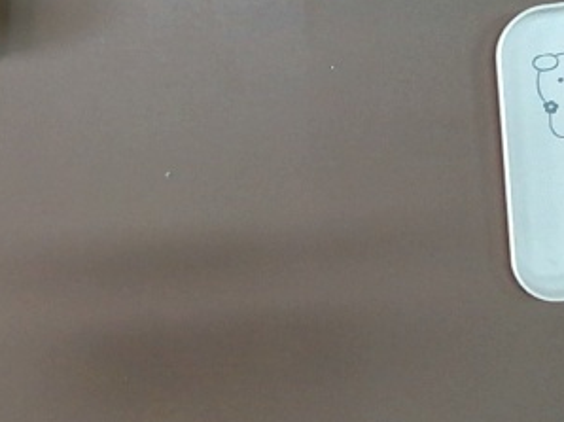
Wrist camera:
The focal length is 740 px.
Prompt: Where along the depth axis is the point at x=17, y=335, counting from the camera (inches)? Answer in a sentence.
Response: I'd say 22.0 inches.

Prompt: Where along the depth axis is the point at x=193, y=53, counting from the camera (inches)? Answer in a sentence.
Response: I'd say 21.0 inches.

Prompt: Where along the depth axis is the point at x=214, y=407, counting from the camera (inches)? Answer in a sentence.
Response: I'd say 23.0 inches.

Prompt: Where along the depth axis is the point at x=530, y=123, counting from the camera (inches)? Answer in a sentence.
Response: I'd say 22.3 inches.

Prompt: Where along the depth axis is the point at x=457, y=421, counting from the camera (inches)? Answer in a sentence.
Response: I'd say 23.8 inches.

